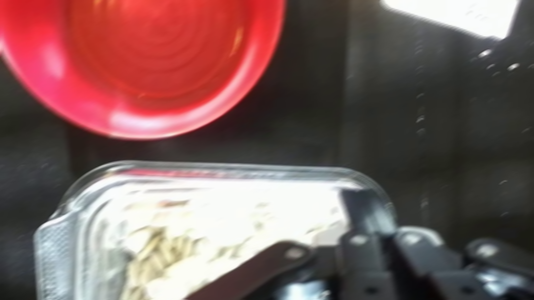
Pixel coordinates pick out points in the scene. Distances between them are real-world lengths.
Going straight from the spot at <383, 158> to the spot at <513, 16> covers 11 cm.
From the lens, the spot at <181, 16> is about 24 cm away.
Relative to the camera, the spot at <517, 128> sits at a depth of 26 cm.
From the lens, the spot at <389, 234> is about 13 cm away.
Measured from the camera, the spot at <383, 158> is 26 cm away.
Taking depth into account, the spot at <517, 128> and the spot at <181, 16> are 20 cm apart.
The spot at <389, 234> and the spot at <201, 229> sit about 12 cm from each other.
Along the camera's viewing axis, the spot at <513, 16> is 26 cm out.
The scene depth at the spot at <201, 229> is 23 cm.
